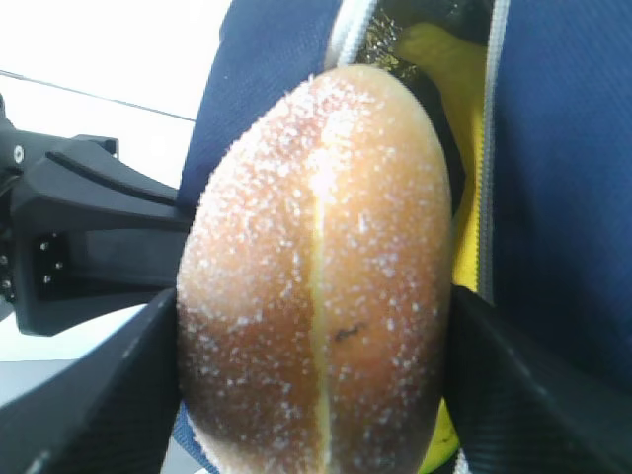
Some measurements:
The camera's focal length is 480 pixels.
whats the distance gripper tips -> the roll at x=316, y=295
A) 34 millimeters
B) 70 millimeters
A
